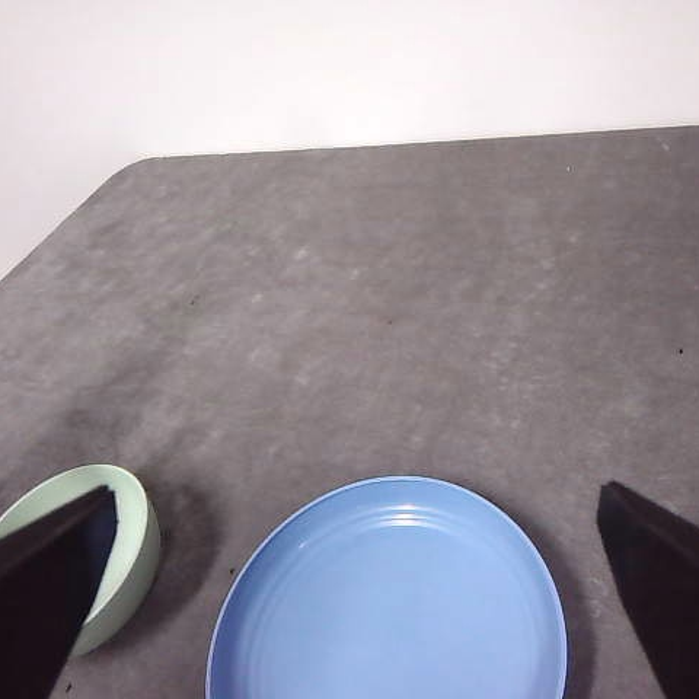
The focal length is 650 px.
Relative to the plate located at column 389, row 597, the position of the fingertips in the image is higher.
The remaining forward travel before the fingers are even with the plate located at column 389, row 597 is 8.2 inches.
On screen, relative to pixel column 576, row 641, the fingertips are higher.
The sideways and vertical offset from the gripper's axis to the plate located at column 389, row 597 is 0.7 inches to the right and 8.2 inches down.
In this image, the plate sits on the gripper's right.
